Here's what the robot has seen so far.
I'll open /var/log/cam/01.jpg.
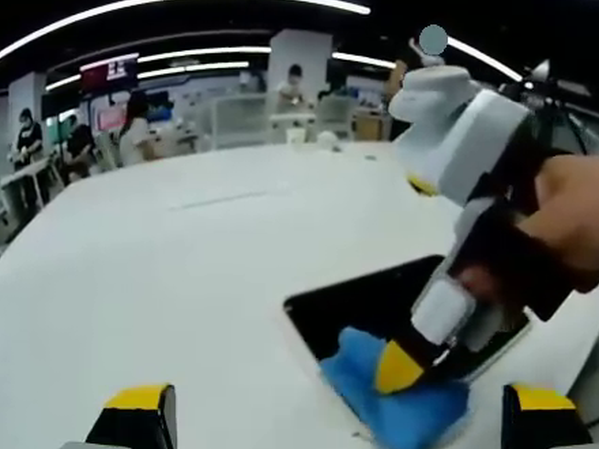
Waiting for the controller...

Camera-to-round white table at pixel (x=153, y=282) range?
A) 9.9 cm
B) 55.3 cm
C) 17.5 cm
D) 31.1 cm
D
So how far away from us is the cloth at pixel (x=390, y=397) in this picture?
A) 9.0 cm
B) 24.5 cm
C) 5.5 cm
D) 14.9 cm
D
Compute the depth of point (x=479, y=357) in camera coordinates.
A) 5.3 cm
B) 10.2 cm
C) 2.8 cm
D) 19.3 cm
D
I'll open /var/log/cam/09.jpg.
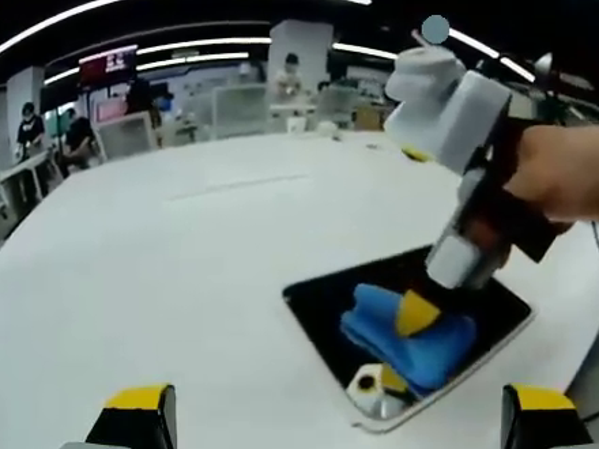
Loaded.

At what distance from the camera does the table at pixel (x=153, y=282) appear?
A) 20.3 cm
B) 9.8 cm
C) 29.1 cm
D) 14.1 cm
C
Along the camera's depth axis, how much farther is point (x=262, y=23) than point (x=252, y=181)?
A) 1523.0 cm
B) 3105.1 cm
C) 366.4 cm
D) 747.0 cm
C
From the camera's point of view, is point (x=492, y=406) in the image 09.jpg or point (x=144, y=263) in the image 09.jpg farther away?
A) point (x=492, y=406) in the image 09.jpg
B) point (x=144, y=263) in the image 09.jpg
B
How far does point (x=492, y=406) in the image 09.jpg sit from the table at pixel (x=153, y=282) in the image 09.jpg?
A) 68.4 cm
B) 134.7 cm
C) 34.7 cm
C
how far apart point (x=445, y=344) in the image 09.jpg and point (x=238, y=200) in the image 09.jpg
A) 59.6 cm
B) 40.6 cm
B
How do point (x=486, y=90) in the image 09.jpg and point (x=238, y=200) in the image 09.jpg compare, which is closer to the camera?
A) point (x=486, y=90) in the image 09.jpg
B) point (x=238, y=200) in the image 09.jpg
A
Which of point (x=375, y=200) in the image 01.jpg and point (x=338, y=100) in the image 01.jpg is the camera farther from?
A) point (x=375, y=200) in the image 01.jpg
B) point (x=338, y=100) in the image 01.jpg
B
